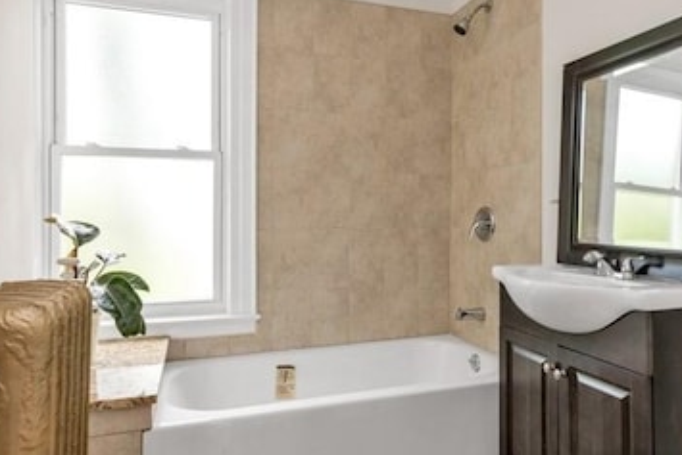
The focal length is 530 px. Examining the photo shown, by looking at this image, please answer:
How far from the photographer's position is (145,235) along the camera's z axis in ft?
8.58

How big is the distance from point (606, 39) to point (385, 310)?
168 cm

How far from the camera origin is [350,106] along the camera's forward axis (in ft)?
9.15

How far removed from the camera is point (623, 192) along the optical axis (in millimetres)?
1764

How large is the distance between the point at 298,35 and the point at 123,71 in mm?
851

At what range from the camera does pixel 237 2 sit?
262cm

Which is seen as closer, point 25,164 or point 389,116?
point 25,164

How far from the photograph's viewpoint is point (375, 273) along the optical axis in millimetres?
2859

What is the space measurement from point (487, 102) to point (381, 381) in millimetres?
1540

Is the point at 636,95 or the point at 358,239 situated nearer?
the point at 636,95

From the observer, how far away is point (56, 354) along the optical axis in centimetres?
78

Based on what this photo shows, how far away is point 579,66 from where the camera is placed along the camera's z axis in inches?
76.9

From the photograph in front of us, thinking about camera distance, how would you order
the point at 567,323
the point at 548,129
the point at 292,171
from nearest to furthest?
the point at 567,323
the point at 548,129
the point at 292,171

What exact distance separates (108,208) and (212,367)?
2.93ft

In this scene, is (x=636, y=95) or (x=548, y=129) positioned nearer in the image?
(x=636, y=95)

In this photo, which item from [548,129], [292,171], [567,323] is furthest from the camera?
[292,171]

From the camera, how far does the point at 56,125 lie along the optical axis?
2473 mm

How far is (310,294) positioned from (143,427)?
111cm

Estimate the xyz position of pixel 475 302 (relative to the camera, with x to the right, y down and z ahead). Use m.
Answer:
(0.70, 0.39, 2.73)

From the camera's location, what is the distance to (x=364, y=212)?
111 inches

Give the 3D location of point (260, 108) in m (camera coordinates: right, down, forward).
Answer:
(-0.39, -0.59, 2.67)

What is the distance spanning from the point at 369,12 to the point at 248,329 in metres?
1.75

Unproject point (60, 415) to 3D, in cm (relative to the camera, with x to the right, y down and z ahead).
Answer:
(-40, 27, 80)
